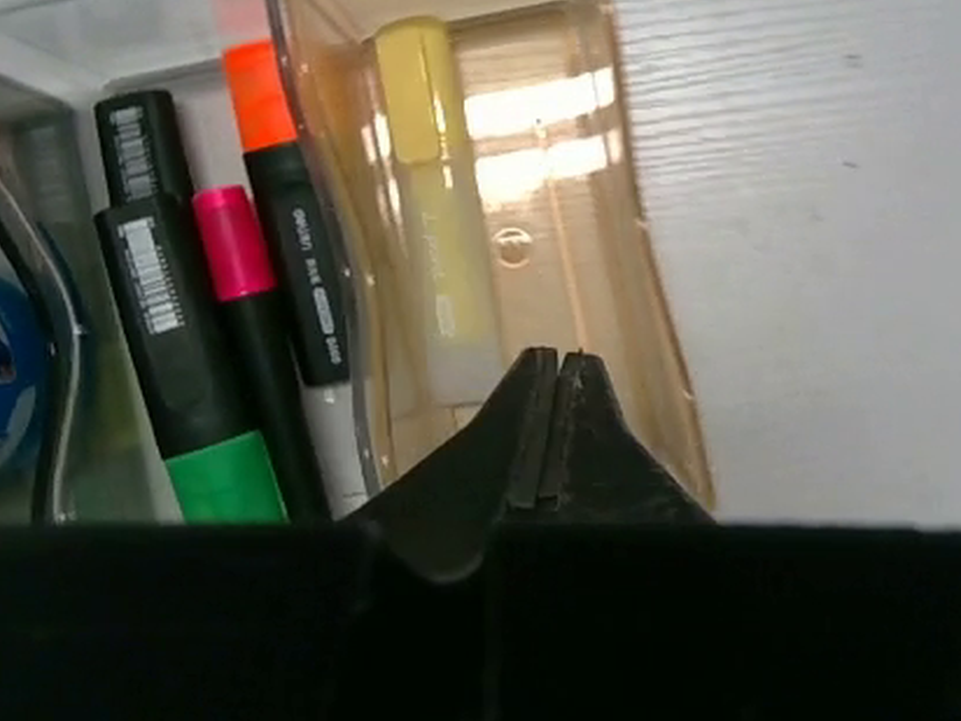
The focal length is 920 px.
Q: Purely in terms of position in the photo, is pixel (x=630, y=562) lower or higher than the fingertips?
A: Lower
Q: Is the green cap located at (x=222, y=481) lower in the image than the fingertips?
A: Yes
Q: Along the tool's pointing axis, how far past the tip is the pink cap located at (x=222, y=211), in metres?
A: 0.098 m
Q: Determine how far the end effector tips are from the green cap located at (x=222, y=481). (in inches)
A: 6.0 in
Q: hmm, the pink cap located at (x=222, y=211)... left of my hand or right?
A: Left
